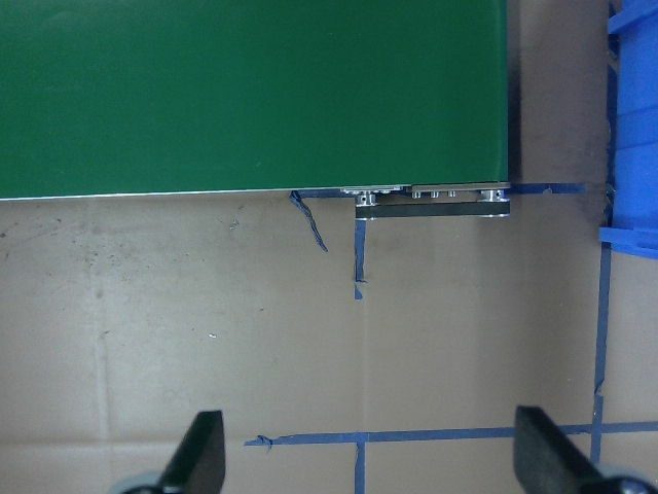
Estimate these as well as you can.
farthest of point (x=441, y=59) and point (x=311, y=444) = point (x=311, y=444)
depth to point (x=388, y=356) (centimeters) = 46.5
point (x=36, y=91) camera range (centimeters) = 36.4
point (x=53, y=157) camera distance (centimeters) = 36.9
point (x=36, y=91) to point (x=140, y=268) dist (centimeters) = 16.9
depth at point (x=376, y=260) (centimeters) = 45.5
